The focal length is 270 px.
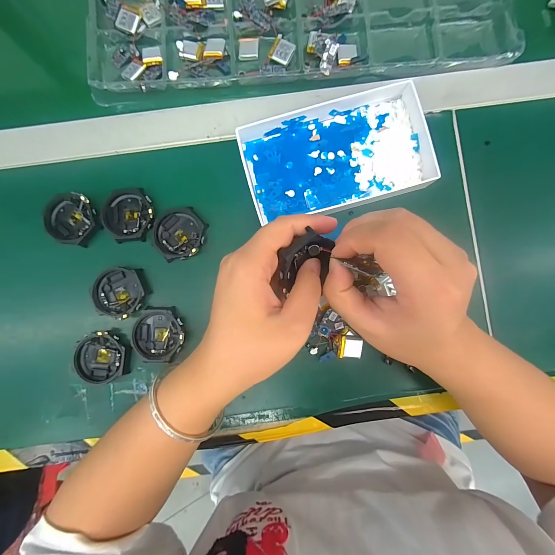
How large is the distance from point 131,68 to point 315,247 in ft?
0.914

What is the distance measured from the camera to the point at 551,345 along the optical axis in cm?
28.5

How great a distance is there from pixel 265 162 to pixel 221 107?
75 millimetres

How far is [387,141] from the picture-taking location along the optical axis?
0.890ft

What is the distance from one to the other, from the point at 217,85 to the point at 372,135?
0.171 metres

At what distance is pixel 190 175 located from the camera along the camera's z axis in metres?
0.287

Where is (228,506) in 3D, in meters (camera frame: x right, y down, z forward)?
(-0.049, 0.232, 0.275)

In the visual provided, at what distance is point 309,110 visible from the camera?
0.864 ft

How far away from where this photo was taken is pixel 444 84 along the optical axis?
28.3 centimetres

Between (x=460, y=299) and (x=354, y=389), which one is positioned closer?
(x=460, y=299)

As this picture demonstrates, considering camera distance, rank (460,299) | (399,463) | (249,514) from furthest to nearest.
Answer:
1. (399,463)
2. (249,514)
3. (460,299)

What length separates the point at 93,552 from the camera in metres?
0.189

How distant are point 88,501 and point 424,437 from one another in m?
0.385

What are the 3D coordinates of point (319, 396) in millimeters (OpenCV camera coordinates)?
(54, 153, 348)

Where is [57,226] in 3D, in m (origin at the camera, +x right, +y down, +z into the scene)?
(-0.224, -0.052, 0.276)

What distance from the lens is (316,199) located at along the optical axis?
0.275 meters

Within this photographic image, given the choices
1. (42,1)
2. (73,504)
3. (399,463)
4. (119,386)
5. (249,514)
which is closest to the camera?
(73,504)

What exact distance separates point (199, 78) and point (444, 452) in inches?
21.96

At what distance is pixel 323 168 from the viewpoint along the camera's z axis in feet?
0.903

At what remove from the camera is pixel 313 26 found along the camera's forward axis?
0.289m

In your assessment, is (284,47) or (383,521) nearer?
(383,521)

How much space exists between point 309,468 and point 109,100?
45.6 centimetres
